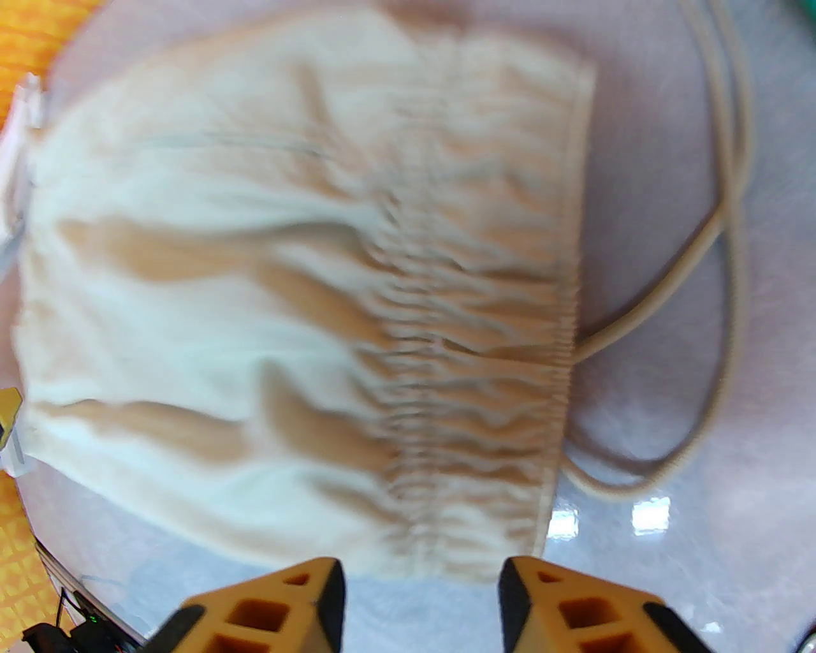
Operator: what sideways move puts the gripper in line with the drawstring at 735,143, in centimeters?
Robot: right 11 cm
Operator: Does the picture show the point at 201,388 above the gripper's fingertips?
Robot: yes
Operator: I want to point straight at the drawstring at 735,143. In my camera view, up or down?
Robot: up
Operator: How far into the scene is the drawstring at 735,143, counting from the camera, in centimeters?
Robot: 10 cm
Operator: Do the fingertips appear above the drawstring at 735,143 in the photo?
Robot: no
